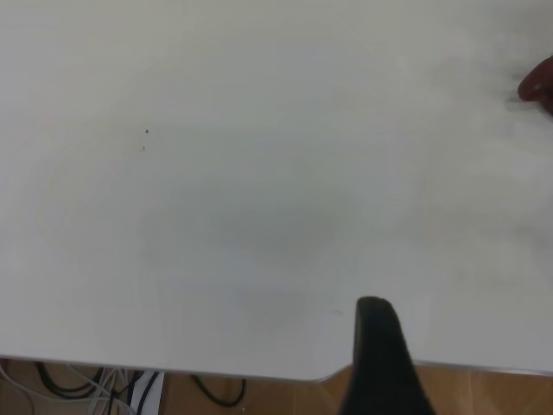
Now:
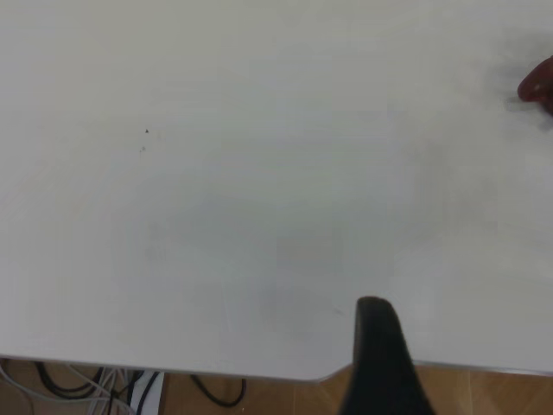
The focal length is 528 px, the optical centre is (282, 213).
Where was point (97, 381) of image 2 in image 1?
[97, 381]
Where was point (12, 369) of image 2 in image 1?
[12, 370]
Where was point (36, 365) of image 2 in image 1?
[37, 365]
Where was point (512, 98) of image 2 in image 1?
[512, 97]
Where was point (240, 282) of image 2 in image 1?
[240, 282]
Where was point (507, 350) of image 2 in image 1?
[507, 350]
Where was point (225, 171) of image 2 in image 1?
[224, 171]
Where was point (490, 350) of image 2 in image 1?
[490, 350]
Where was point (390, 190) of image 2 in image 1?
[390, 190]
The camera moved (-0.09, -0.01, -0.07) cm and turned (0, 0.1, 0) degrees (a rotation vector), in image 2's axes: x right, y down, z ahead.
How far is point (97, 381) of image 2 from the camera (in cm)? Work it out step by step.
Same point in image 1: (97, 381)
Lens distortion: small
With the camera's turn undone = (97, 381) rotated by (0, -0.1, 0) degrees = (96, 381)
Disparity in x = 96 − 97 = -1 px, too small to triangulate
Depth ≈ 129.2 cm
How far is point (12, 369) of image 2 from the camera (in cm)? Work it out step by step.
Same point in image 1: (12, 370)
Lens distortion: small
With the camera's turn undone = (12, 370) rotated by (0, -0.1, 0) degrees = (11, 370)
Disparity in x = 11 − 12 = -1 px, too small to triangulate
Depth ≈ 129.8 cm
